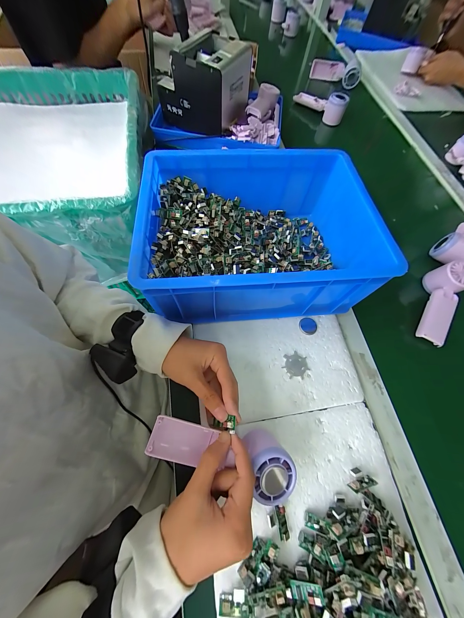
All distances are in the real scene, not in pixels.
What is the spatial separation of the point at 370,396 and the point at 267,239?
0.31 m

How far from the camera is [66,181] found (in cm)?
63.9

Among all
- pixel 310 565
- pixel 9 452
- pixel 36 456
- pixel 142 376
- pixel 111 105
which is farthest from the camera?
pixel 111 105

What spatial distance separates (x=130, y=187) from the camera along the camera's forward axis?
14.63 inches

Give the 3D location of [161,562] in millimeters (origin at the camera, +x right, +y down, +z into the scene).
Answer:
(-60, 215, 175)

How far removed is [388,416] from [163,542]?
1.094 ft

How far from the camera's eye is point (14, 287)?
210mm

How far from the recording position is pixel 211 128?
0.51 metres

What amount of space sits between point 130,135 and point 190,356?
0.47 m

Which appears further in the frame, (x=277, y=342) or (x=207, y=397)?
(x=277, y=342)

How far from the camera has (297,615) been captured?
0.21 metres

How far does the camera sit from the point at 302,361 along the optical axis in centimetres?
32.9

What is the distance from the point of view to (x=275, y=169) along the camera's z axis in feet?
1.20

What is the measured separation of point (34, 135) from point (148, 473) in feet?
2.87

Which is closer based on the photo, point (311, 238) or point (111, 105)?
point (311, 238)

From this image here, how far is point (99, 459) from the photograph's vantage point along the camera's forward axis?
27.5cm

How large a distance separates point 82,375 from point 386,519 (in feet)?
1.33

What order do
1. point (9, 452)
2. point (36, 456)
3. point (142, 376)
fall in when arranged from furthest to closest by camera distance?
point (142, 376), point (36, 456), point (9, 452)

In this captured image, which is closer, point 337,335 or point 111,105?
point 337,335

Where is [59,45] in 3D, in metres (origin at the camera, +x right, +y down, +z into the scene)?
(-0.437, -0.670, 0.525)

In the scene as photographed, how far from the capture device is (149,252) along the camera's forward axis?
11.13 inches

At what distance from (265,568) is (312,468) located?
113 mm

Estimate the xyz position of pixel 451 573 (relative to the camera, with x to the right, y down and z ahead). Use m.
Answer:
(0.270, 0.326, 0.254)
